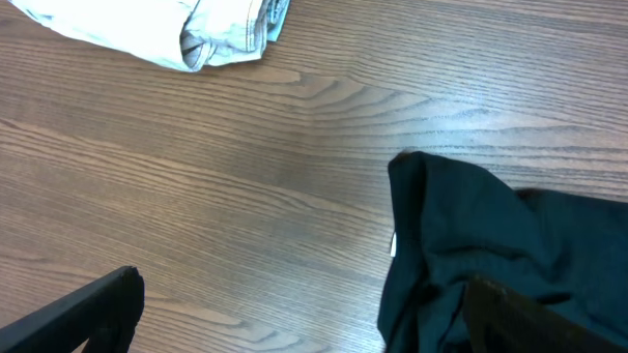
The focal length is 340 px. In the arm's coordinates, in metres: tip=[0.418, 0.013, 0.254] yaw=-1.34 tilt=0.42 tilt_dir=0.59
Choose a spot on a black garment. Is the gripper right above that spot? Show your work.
Black garment: at (547, 240)
Where the gripper would land: (344, 185)
Gap right in the picture ≈ 0.180 m
Gap up in the picture ≈ -0.041 m
Picture right, in the arm's axes = (cos(yaw), sin(yaw)) = (cos(-1.34), sin(-1.34)) = (0.229, -0.973)
Picture up, in the arm's axes = (-sin(yaw), cos(yaw)) = (0.973, 0.229)
Move = gap right × picture right + gap up × picture up = 0.180 × (0.229, -0.973) + (-0.041) × (0.973, 0.229) = (0.001, -0.185) m
Goal = tip + move = (0.418, 0.013) + (0.001, -0.185) = (0.419, -0.172) m
Distance to move = √(0.001² + (-0.185)²) = 0.185 m
Lined up (within 0.02 m)? 0.185 ≥ 0.02, so no
